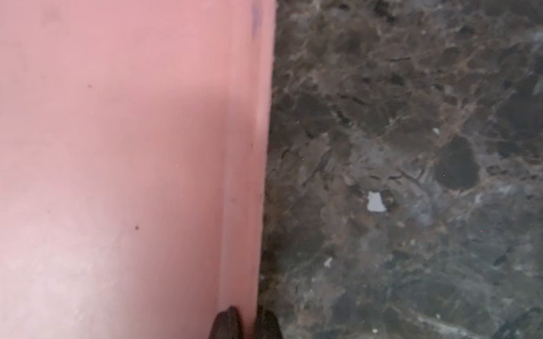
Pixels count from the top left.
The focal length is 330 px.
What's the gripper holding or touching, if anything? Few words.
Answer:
Seems to be at the pink object's edge
Report the depth value at the salmon-pink tray at (x=1, y=89). Answer in cm. Just the number.
Answer:
8.1
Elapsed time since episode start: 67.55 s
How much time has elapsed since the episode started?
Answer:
67.55 s
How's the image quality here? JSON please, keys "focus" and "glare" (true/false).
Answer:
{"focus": "soft, slightly blurry", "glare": true}
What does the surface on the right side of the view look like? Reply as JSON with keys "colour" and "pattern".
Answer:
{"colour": "dark grey-brown", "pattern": "marbled, stone-like"}
